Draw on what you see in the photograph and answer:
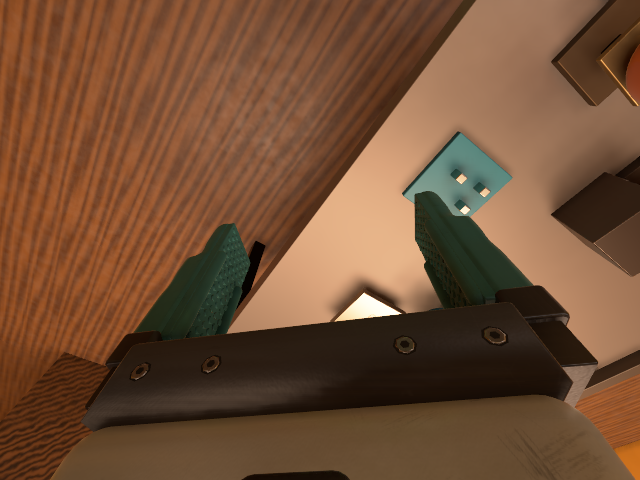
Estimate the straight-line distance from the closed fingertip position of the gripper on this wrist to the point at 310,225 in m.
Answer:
0.391

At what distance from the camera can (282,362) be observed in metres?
0.060

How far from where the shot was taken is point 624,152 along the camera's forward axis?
0.458 meters

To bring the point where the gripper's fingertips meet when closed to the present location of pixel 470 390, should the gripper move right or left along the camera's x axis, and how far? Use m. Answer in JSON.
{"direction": "right", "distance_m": 0.023}

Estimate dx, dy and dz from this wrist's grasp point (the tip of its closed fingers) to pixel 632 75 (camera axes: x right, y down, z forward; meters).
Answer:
(0.343, -0.177, 0.156)

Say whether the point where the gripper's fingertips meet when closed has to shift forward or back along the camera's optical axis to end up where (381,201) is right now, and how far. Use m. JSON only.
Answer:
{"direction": "forward", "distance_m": 0.359}

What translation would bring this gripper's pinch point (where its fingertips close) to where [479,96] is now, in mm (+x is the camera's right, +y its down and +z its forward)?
(236, -210, 265)

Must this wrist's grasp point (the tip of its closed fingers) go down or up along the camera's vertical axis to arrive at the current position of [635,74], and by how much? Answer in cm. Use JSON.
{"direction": "up", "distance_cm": 17.6}

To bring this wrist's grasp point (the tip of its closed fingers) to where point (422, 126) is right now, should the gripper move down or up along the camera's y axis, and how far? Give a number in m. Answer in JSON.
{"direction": "up", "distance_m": 0.175}

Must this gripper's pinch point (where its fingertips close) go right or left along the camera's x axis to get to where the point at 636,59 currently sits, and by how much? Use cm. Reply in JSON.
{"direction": "right", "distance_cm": 34.0}

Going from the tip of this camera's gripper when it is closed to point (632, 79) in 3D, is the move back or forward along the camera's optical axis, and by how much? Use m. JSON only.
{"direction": "forward", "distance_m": 0.157}

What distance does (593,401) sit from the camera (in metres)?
2.211

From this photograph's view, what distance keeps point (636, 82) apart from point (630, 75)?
1.3cm

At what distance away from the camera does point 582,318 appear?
662 mm

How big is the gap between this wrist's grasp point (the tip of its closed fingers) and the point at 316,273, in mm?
460

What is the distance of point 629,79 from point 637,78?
0.014m

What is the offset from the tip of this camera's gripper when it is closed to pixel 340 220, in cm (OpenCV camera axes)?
(3.6, -3.2, 38.2)

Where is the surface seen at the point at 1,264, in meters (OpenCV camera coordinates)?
(-1.816, 0.140, 1.591)

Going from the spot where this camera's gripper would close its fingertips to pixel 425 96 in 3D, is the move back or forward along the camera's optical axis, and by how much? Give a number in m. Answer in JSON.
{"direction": "forward", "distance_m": 0.267}

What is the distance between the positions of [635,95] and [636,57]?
0.039m
